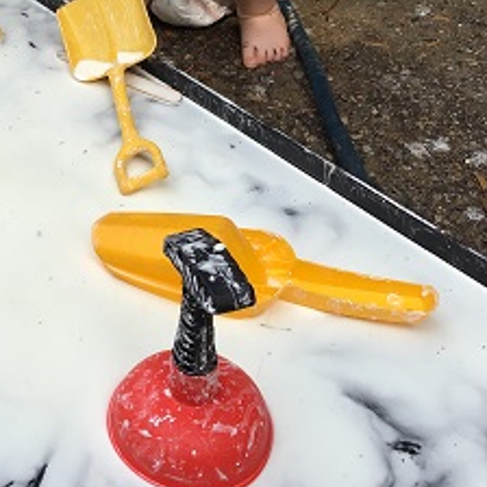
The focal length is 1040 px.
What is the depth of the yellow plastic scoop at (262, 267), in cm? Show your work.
Opposite edges: (93, 226), (434, 311)
Physical size: about 31.0 cm
Apparent size = sqrt((434 - 93)^2 + (311 - 226)^2) = 351 px
Distance from the camera = focal length * physical size / apparent size = 1040 * 31.0 / 351 = 91.9 cm
